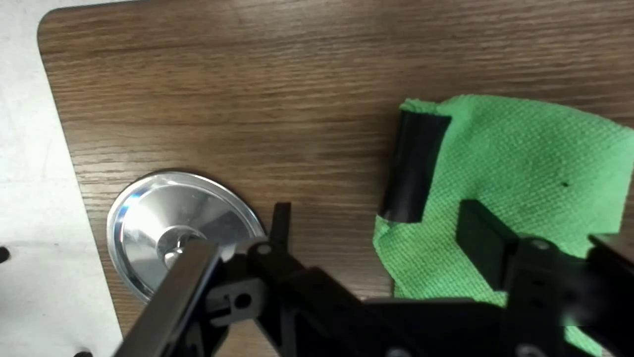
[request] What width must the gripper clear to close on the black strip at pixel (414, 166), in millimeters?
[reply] About 20 millimeters.
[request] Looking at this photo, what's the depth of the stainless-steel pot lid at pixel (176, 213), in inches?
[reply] About 8.5 inches.
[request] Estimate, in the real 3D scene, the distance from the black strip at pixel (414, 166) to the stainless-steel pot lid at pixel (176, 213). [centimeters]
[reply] About 13.9 centimeters.
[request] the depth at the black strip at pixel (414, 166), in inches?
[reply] About 6.7 inches.
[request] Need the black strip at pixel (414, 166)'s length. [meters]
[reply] About 0.054 meters.
